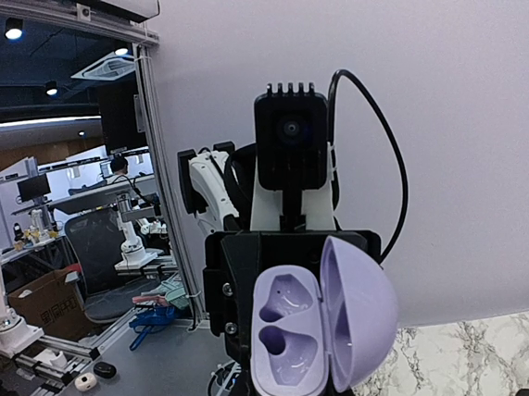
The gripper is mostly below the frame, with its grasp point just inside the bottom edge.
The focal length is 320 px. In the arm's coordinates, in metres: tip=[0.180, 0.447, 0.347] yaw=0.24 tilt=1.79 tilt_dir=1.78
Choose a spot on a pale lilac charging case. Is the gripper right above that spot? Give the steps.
Pale lilac charging case: pixel (311, 332)
Where the gripper would land: (292, 381)
Gap right in the image ≈ 0.009 m
Gap up in the image ≈ -0.005 m, ignoring height (the point only appears above the landing spot because of the viewpoint)
Image right, in the arm's axes = (cos(yaw), sin(yaw)) = (cos(0.24), sin(0.24)) = (0.971, 0.238)
Image up, in the arm's axes = (-sin(yaw), cos(yaw)) = (-0.238, 0.971)
Move = gap right × image right + gap up × image up = 0.009 × (0.971, 0.238) + (-0.005) × (-0.238, 0.971) = (0.010, -0.003) m
Goal = tip + move = (0.180, 0.447) + (0.010, -0.003) = (0.190, 0.444) m
Distance to move = √(0.010² + (-0.003)²) = 0.010 m
Lined up (within 0.02 m)? 0.010 < 0.02, so yes
